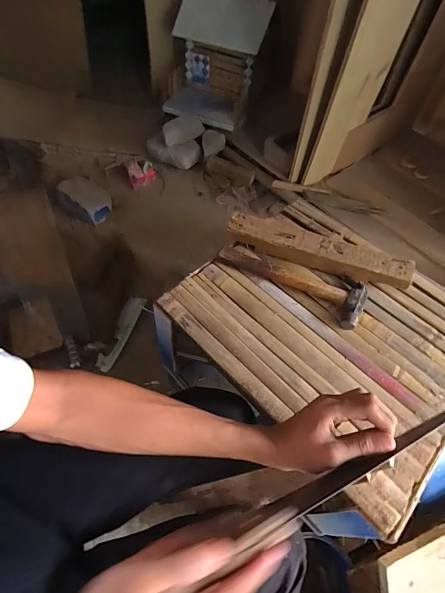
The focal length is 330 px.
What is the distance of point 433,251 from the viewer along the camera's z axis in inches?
41.02

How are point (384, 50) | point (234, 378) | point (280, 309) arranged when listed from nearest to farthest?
point (234, 378) → point (280, 309) → point (384, 50)

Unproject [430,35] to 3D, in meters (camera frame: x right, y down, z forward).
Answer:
(0.678, -0.849, 1.085)

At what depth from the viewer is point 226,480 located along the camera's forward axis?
401 millimetres

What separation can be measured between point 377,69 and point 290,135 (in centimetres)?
31.8

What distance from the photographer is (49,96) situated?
1462mm

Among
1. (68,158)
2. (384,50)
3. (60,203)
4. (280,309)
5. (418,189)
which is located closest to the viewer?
(280,309)

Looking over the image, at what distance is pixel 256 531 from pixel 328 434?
0.373ft

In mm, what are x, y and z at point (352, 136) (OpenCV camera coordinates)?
(432, -534, 1109)

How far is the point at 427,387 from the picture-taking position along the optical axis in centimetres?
46.3

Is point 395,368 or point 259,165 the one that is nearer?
point 395,368

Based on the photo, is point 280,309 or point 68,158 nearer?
point 280,309

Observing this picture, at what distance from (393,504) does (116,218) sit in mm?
1050

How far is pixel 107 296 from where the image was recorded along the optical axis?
3.287 ft

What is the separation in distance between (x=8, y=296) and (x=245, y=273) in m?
0.615

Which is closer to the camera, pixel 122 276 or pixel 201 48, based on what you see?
pixel 122 276

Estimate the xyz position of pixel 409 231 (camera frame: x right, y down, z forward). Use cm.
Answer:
(60.6, -21.1, 107.7)

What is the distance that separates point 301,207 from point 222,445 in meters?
0.468

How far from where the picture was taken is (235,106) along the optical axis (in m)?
1.363

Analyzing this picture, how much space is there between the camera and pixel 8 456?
0.414m

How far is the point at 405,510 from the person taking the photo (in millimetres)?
385

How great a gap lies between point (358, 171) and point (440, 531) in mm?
1142

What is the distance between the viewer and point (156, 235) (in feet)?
3.635
